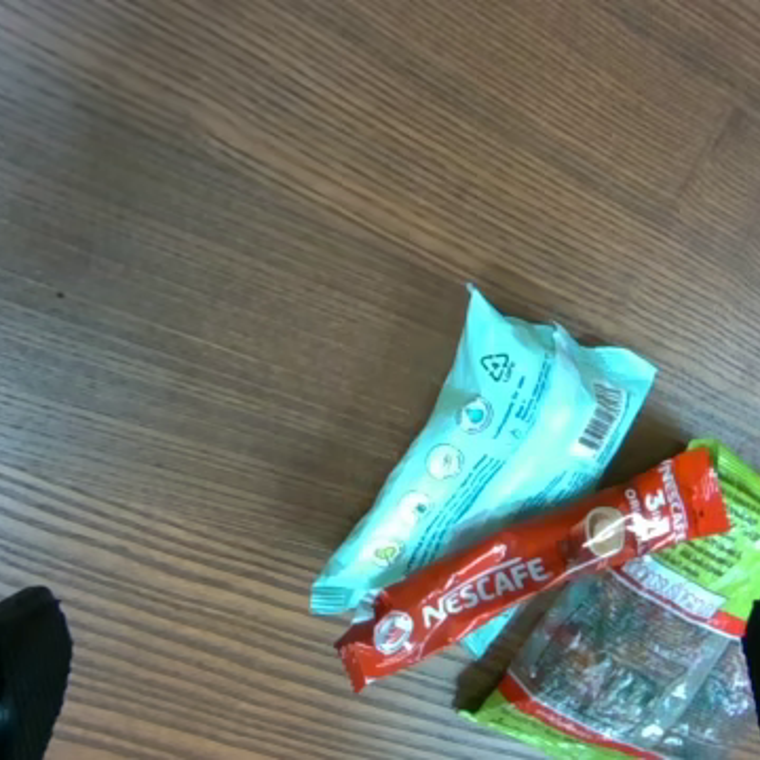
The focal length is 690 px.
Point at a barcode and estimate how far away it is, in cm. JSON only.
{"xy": [609, 410], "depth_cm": 24.1}
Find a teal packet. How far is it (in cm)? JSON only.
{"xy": [543, 397], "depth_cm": 22.6}
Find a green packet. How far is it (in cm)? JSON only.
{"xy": [623, 687], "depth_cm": 28.9}
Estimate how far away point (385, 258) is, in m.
0.23
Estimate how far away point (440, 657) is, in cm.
29.0
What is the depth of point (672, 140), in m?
0.24
